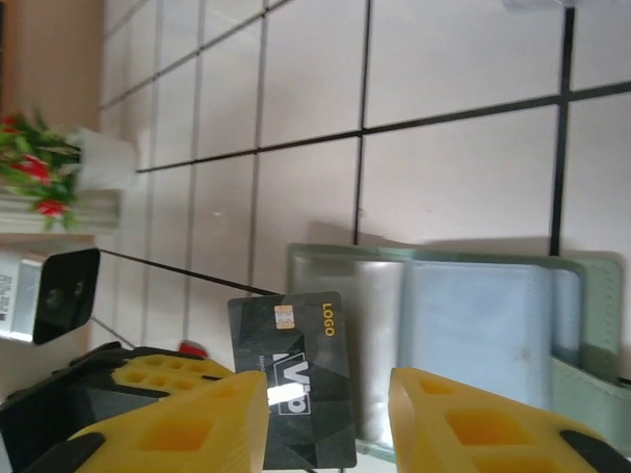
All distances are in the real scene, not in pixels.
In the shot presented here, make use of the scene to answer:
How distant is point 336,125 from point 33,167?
0.318 metres

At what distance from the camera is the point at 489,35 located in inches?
6.76

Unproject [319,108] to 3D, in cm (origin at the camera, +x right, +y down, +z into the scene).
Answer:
(0.3, -7.7, 24.9)

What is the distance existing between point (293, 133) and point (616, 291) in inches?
7.63

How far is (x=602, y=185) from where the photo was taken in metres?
0.140

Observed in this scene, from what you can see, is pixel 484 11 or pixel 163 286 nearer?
pixel 484 11

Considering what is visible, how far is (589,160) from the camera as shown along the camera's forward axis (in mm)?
143

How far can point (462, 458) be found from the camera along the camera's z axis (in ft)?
0.182

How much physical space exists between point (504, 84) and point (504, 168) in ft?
0.113

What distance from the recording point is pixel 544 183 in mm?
154

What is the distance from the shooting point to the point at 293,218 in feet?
0.864

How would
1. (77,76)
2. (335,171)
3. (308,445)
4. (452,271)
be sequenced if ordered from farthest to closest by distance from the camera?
(77,76), (335,171), (308,445), (452,271)

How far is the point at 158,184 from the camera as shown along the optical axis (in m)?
0.427

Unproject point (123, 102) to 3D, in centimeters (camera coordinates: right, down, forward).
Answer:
(-24.4, -17.0, 52.2)

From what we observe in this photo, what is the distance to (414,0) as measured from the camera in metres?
0.200

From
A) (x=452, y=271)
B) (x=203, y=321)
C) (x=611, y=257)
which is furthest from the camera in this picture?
(x=203, y=321)

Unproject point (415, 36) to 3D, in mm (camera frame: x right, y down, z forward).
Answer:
(49, -97, 199)

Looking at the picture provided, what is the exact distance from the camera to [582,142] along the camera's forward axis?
14.5 centimetres

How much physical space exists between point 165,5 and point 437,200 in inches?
15.43

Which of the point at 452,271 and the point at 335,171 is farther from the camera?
the point at 335,171

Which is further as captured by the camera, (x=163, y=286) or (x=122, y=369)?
(x=163, y=286)

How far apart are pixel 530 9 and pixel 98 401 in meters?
0.239

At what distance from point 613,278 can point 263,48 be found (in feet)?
0.846
